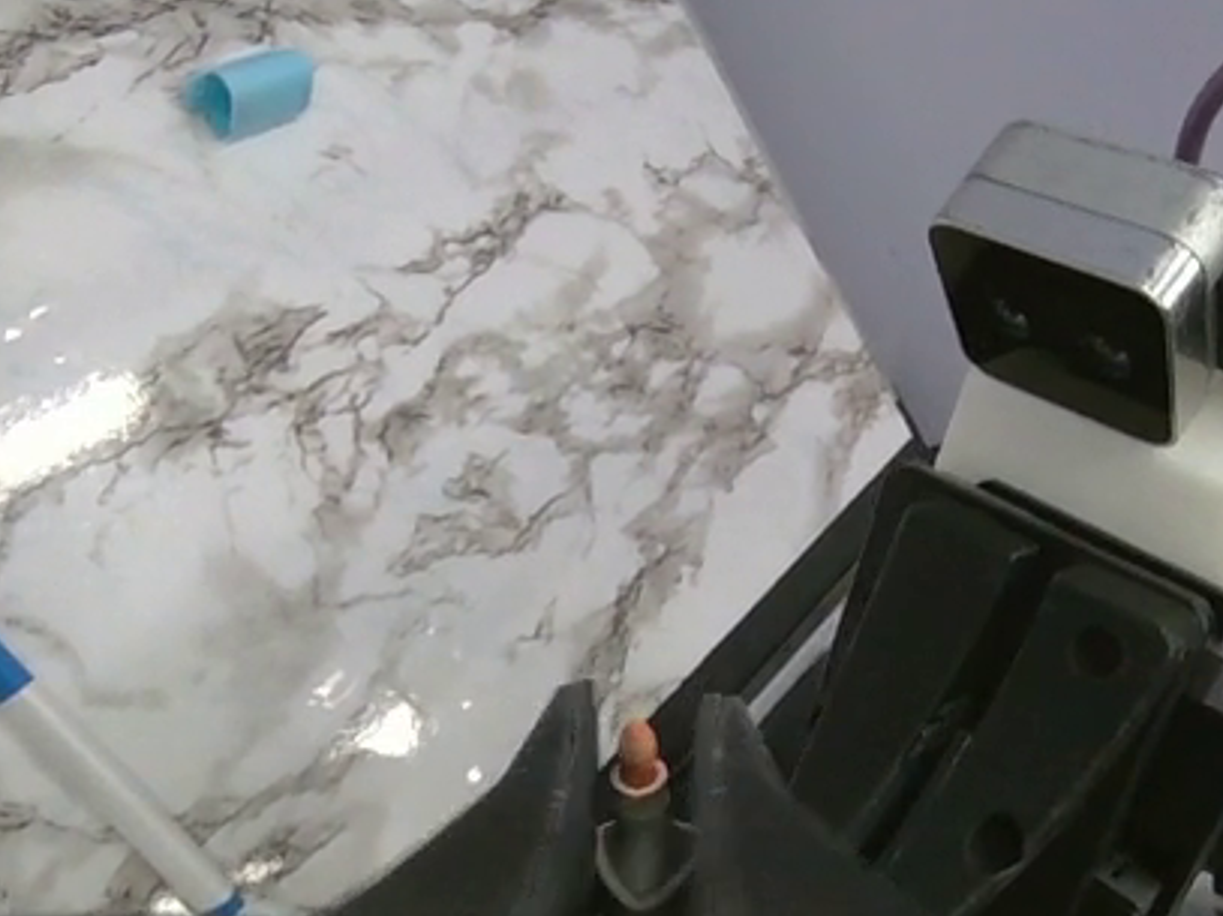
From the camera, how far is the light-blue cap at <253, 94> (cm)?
40.8 cm
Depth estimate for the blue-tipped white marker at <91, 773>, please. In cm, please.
34.0 cm
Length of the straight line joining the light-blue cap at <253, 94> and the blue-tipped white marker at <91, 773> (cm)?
23.7 cm
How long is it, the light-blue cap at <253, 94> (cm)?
4.3 cm
